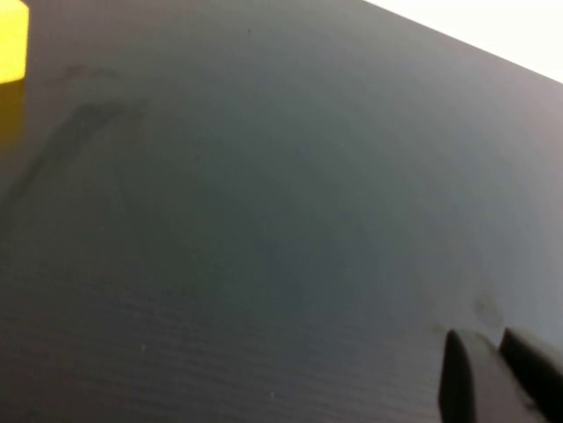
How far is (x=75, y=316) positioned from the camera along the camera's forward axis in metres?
0.146

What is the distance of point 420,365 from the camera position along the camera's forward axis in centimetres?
18.1

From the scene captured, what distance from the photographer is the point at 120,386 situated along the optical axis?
0.137 meters

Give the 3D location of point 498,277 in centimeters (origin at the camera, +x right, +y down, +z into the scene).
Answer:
(9.4, 2.9, 23.4)

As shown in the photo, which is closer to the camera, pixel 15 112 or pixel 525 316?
pixel 15 112

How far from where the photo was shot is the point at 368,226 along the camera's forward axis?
224 millimetres

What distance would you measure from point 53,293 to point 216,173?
82 mm

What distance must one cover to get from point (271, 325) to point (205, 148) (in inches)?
3.37

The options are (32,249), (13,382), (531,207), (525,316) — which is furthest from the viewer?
(531,207)

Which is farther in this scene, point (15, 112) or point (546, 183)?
point (546, 183)

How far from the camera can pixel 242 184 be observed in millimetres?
212

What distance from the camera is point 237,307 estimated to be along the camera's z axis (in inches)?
6.64

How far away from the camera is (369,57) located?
1.162ft

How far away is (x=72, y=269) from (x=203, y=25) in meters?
0.186

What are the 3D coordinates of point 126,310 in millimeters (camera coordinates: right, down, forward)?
(-44, 28, 153)

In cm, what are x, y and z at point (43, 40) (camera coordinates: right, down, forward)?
(-10.2, -7.3, 23.0)

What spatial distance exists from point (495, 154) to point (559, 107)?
14.2 cm

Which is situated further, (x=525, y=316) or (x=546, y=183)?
(x=546, y=183)

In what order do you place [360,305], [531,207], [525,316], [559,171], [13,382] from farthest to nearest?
[559,171], [531,207], [525,316], [360,305], [13,382]

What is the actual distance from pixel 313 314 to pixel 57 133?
0.367 feet

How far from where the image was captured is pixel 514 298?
0.747 feet

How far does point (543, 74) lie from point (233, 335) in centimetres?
41.0

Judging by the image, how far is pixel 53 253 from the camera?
0.157m
